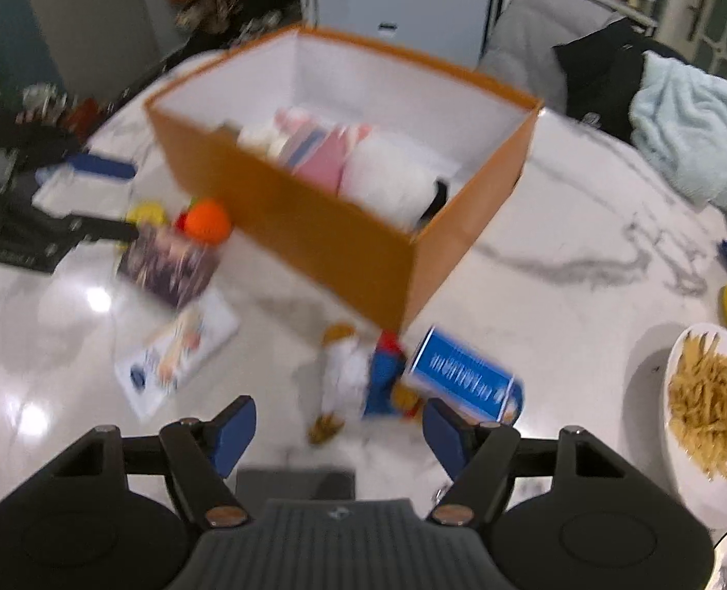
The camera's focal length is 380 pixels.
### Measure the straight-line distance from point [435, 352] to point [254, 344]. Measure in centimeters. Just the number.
14.6

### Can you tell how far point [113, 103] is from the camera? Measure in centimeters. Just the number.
172.4

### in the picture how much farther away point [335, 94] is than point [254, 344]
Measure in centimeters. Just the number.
13.7

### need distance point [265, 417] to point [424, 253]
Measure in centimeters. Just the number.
15.6

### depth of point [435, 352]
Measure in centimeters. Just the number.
20.4

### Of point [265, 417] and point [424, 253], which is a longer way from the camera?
point [265, 417]

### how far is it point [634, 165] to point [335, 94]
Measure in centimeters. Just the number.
42.4

